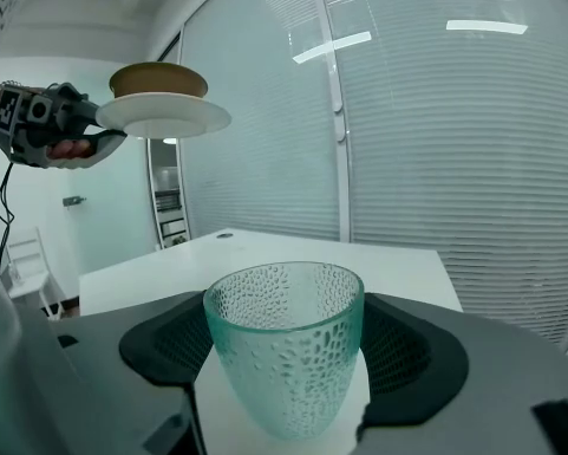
Q1. Determine the additional camera distance of the point at (197, 173) over the point at (164, 261). Report lengths in millimeters. A rough figure will do. Reply in plain English.
A1. Around 523mm, I think.

Q2. Estimate how far the point at (216, 92) lies from the point at (197, 173) in the physical scene. Report lengths in millimeters. A rough figure will do. Reply in plain English.
A2. approx 486mm

Q3. Tell me the distance between the camera and the point at (207, 143). Report lengths in millimeters. A rough figure will do. Reply in plain English.
A3. 893mm, roughly.

Q4. Work out whether the point at (123, 247) or the point at (255, 171) is the more distant one. Reply in plain English.
A4. The point at (123, 247).

